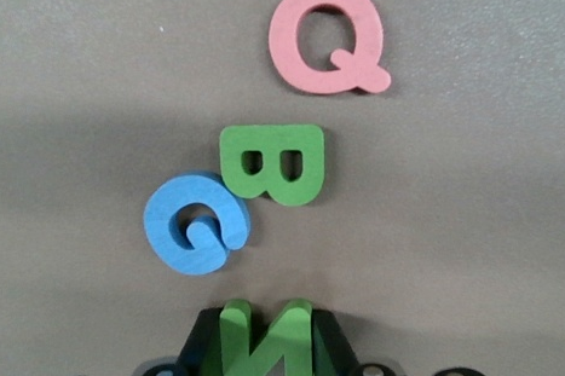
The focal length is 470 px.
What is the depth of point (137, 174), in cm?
15.0
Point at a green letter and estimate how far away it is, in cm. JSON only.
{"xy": [288, 337], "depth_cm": 14.6}
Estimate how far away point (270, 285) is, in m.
0.153
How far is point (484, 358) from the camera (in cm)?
15.2
